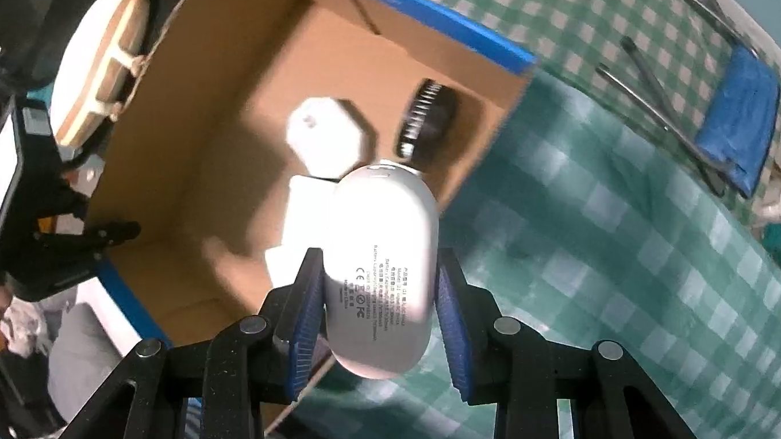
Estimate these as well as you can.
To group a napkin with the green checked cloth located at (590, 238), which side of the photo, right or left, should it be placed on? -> right
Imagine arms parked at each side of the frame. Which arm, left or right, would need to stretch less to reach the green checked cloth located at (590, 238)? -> right
